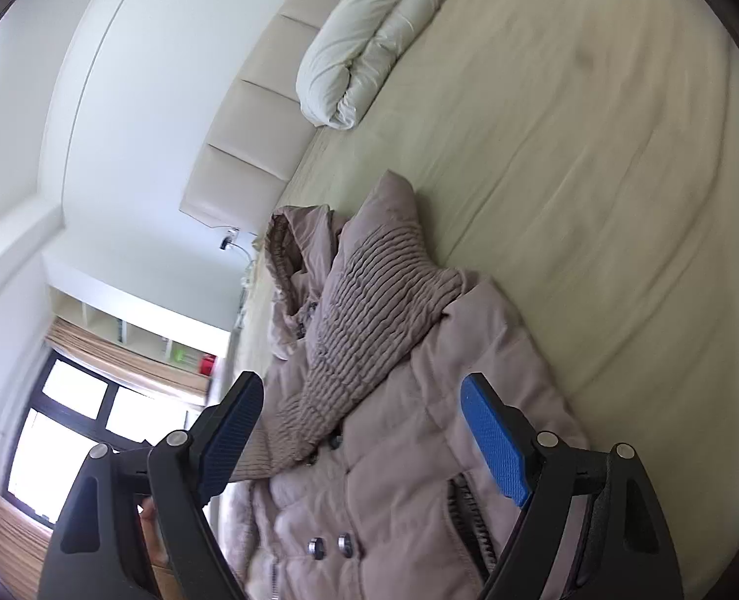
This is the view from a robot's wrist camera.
Query: For my depth test, please say which of point <127, 173> and point <516, 490> is the farther object.
Result: point <127, 173>
Query: Which sits further from the lens, point <345, 62> or point <187, 281>?
Result: point <187, 281>
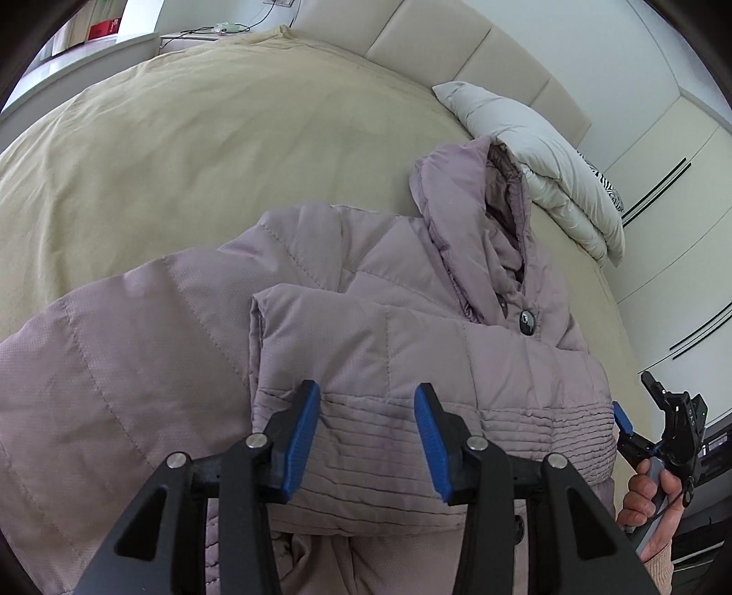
Query: For my depth test, please say which of point <462, 478> and point <413, 492> is the farther object.
Result: point <413, 492>
Query: Which sits further from the lens, point <298, 464> or point <367, 348>?
Result: point <367, 348>
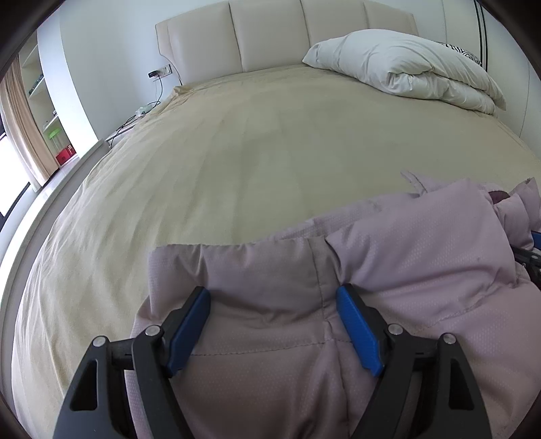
Query: For my depth test, please say which of point <179, 120> and point <187, 198> is the farther object.
Result: point <179, 120>
Query: Which sits further from the lens, point <207, 308> or point <155, 117>?
Result: point <155, 117>
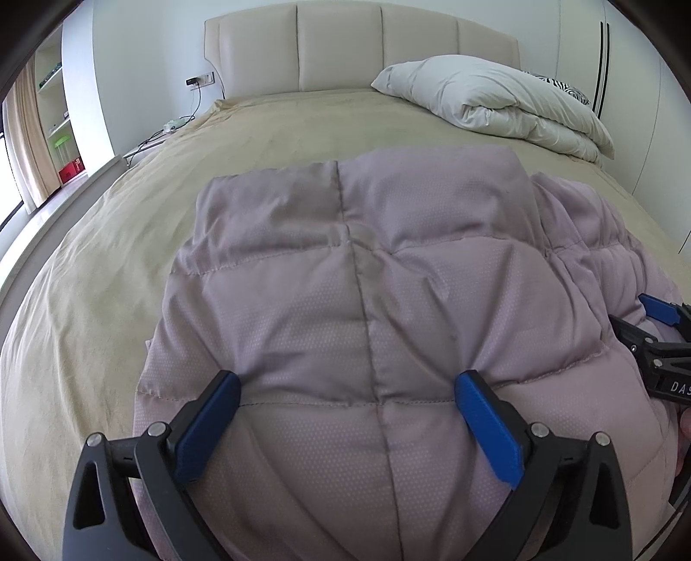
Query: For my depth test, please say which of point <447, 343> and point <463, 483> is the farther object.
Result: point <447, 343>
Query: Which sits further from the lens, point <450, 137> or point <206, 373>?
Result: point <450, 137>
